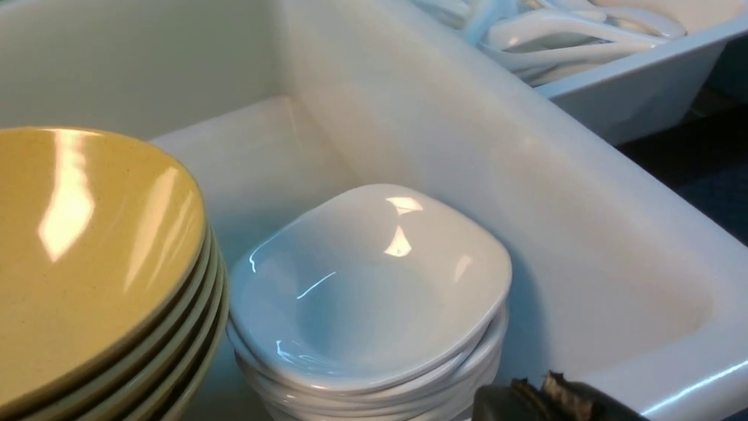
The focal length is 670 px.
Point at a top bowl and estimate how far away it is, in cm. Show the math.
Location: (369, 292)
Opposite edges: (254, 353), (483, 229)
Span in pixels = √((483 - 254)² + (353 - 229)²) = 260 px
Physical span ≈ 12.5 cm
Depth = focal length · physical span / span in pixels = 670 · 12.5 / 260 = 32.2 cm
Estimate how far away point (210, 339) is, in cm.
28.9
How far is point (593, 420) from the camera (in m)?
0.10
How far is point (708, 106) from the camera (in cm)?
48.6
